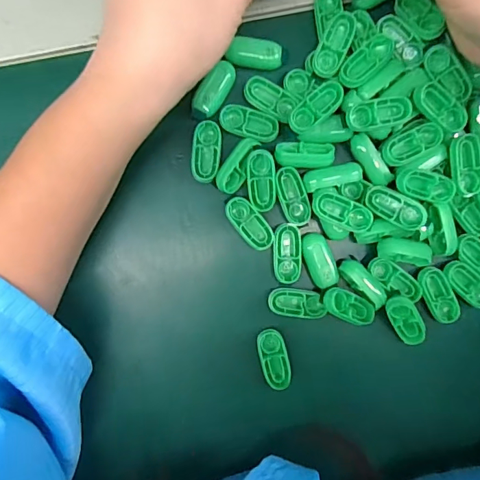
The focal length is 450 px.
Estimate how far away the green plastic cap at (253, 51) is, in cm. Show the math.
Edges: (225, 52), (282, 60)
True size ≈ 3.2 cm
Size in the image = √((282 − 225)² + (60 − 52)²) = 58 px
Distance = focal length × true size / size in the image = 450 × 3.2 / 58 = 24.8 cm
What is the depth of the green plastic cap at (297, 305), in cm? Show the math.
Edges: (267, 300), (326, 308)
True size ≈ 3.4 cm
Size in the image = √((326 − 267)² + (308 − 300)²) = 60 px
Distance = focal length × true size / size in the image = 450 × 3.4 / 60 = 25.5 cm
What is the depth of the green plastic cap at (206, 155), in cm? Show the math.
Edges: (208, 119), (203, 183)
True size ≈ 3.6 cm
Size in the image = √((208 − 203)² + (183 − 119)²) = 64 px
Distance = focal length × true size / size in the image = 450 × 3.6 / 64 = 25.3 cm
